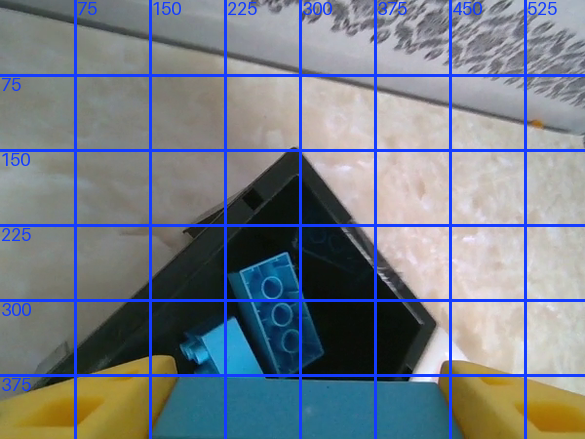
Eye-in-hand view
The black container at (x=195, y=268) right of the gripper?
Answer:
Nope.
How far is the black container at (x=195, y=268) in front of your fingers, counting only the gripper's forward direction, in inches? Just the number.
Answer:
2.0
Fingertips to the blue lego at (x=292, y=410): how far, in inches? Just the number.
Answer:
0.6
